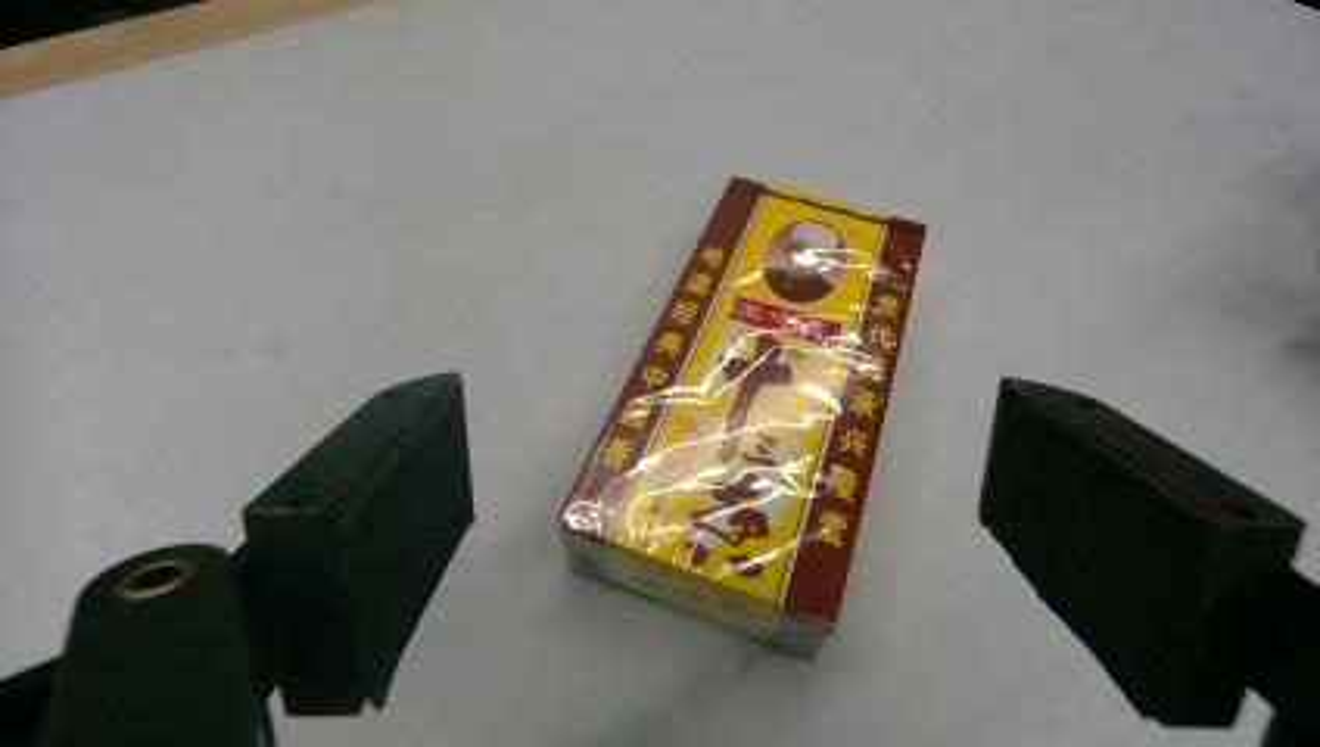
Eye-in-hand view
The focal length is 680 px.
estimated depth of the box (mm) ... 152
width of the box in scene (mm) ... 58
